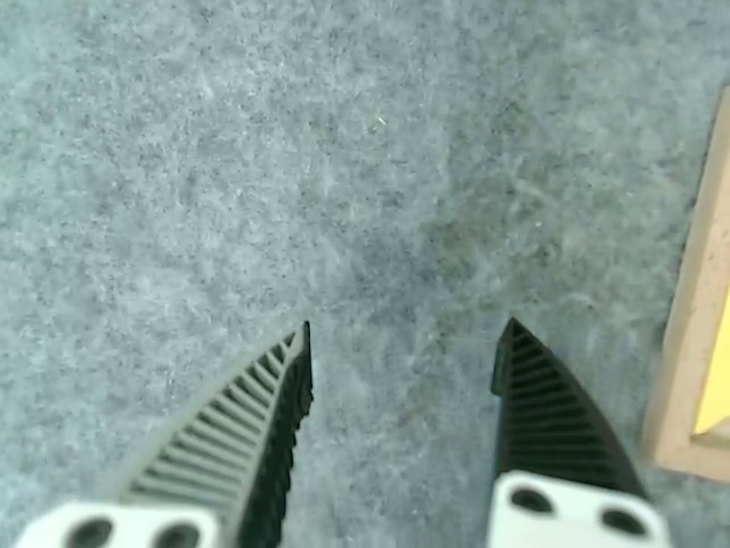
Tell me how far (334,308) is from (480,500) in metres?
0.072

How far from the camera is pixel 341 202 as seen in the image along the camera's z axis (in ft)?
0.500

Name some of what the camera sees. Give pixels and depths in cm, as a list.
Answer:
- tray (687, 344): 14.8 cm

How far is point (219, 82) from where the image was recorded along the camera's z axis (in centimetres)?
15.1

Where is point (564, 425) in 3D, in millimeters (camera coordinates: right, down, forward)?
(37, 27, 91)

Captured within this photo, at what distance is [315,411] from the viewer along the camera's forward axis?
0.154 meters

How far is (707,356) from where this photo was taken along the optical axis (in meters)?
0.149

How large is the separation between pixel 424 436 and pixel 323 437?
3.0cm

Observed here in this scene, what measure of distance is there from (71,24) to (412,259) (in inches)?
4.71

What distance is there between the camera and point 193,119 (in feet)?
0.497

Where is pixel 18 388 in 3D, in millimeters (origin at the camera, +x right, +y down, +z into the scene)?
(-98, 35, 152)

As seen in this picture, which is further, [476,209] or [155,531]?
[476,209]

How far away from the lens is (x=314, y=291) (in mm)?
153

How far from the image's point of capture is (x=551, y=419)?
9.3 centimetres

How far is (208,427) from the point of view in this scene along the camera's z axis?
9.2cm

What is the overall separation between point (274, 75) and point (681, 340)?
140 mm
